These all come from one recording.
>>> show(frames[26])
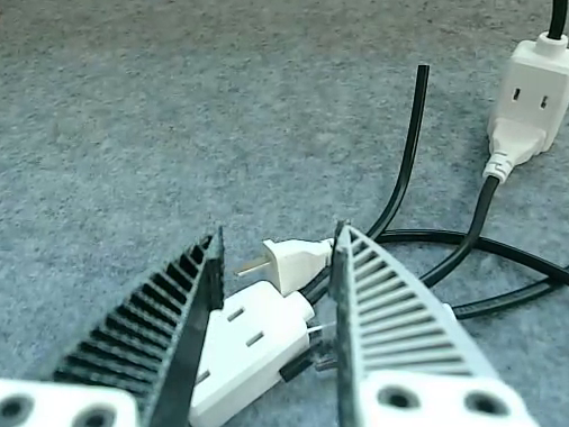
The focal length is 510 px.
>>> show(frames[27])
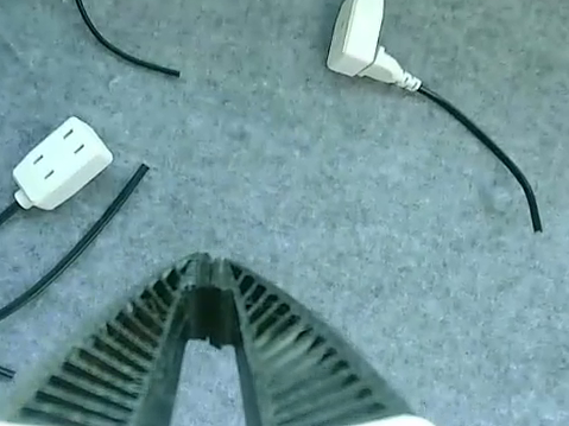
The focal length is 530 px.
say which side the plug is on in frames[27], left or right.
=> left
